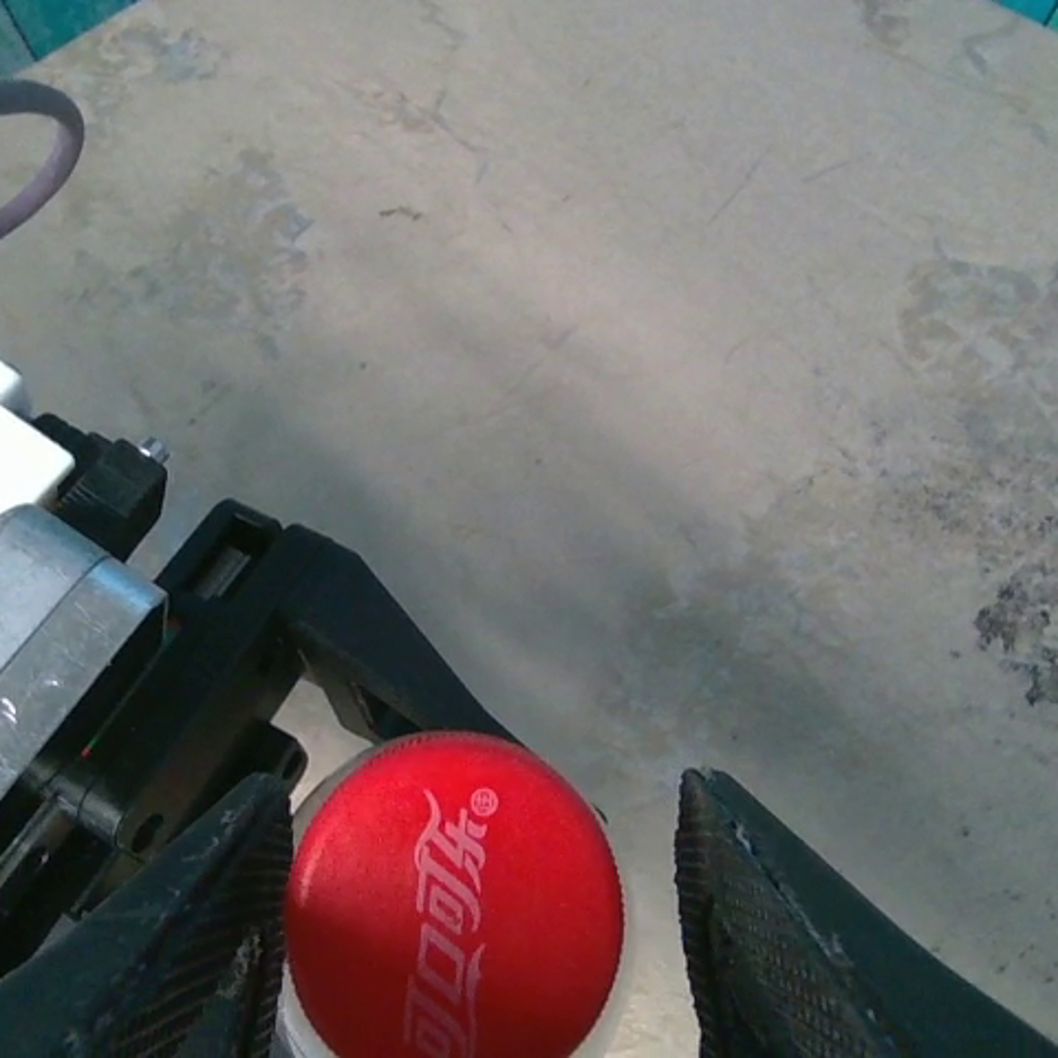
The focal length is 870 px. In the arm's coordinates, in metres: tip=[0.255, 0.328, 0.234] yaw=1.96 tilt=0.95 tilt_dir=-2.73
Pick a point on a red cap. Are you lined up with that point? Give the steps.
Red cap: at (455, 898)
Spot straight below the gripper: (485, 818)
Offset right in the picture ≈ -0.002 m
Offset up in the picture ≈ -0.010 m
Picture right, in the arm's axes = (cos(yaw), sin(yaw)) = (cos(1.96), sin(1.96)) = (-0.379, 0.925)
Picture up, in the arm's axes = (-sin(yaw), cos(yaw)) = (-0.925, -0.379)
Move = offset right * picture right + offset up * picture up = -0.002 * (-0.379, 0.925) + (-0.010) * (-0.925, -0.379) = (0.010, 0.002) m
New position = tip + move = (0.255, 0.328) + (0.010, 0.002) = (0.265, 0.330) m
Length of the move = sqrt(0.010^2 + 0.002^2) = 0.010 m
Lined up (within 0.02 m)? 0.010 < 0.02, so yes
